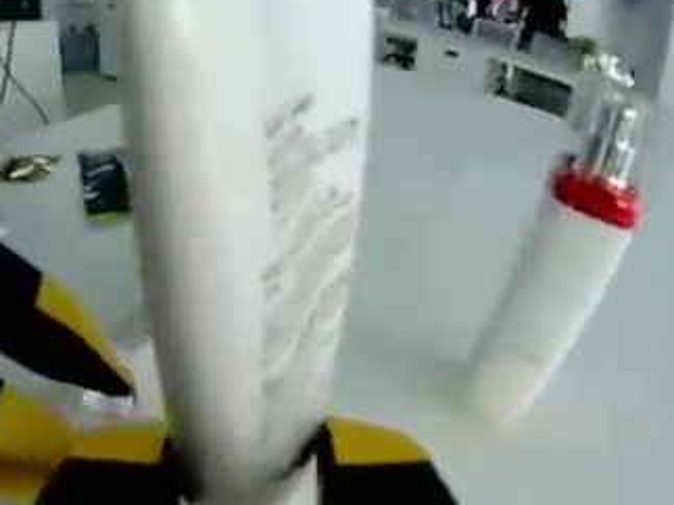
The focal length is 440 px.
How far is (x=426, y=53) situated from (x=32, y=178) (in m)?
2.189

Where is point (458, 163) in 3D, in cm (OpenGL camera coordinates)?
(14.6, 10.1, -49.9)

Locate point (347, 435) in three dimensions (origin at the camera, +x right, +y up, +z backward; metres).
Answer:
(0.004, -0.045, -0.103)

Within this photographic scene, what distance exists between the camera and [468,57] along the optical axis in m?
2.052

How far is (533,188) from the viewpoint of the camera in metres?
0.480

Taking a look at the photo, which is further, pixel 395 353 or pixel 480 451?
pixel 395 353

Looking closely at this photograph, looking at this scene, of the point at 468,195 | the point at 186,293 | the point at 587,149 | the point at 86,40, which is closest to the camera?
the point at 186,293

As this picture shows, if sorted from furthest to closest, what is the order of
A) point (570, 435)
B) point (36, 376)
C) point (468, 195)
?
point (468, 195), point (570, 435), point (36, 376)

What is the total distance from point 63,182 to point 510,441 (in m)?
0.391

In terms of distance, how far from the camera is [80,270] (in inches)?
9.59

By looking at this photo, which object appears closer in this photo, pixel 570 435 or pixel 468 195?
pixel 570 435

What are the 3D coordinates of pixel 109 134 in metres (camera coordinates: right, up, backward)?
(-0.253, 0.134, -0.433)

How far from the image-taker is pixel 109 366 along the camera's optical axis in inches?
5.03

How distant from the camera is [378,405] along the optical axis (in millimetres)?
207

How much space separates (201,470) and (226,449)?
0.012 meters

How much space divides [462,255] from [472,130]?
0.369 m

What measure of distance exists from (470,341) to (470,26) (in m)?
3.914

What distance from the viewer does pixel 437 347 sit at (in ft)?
0.809

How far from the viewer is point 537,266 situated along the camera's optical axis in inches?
6.43

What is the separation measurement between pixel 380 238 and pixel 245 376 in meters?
0.276

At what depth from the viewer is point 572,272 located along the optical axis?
0.153 m

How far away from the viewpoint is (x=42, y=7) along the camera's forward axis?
298.4cm
